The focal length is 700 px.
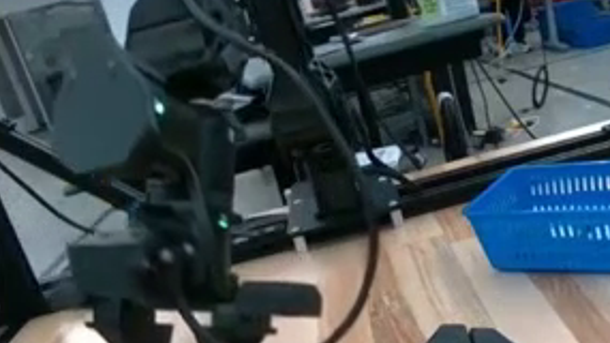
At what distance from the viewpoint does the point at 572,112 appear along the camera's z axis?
4261 millimetres

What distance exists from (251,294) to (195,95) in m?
0.138

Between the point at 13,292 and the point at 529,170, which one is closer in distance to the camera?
the point at 529,170

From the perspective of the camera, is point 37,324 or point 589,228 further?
point 37,324

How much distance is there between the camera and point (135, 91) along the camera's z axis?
40.0cm

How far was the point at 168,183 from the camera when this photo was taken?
44.1cm

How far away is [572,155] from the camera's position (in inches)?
29.96

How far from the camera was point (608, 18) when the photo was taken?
5181mm

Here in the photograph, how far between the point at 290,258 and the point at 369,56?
21.65 inches

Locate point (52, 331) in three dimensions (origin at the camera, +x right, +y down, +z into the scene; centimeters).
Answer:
(-24.8, 16.1, 71.9)

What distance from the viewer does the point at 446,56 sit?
120.4 cm

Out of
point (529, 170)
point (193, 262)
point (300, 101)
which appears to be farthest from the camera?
point (300, 101)

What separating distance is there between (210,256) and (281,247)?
0.322 metres

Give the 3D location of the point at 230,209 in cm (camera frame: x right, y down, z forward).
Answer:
(-4.7, 2.6, 47.0)

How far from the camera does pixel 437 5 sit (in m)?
1.237

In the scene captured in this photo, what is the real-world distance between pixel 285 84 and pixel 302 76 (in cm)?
1.9

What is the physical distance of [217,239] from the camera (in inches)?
17.71

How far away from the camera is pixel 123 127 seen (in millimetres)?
398

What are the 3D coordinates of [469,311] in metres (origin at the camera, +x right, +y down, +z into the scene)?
(0.125, 0.106, 0.505)

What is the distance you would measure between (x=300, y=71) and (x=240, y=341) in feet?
1.087

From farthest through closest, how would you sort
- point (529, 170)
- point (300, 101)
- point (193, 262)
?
point (300, 101) → point (529, 170) → point (193, 262)

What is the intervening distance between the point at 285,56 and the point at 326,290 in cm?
23.2
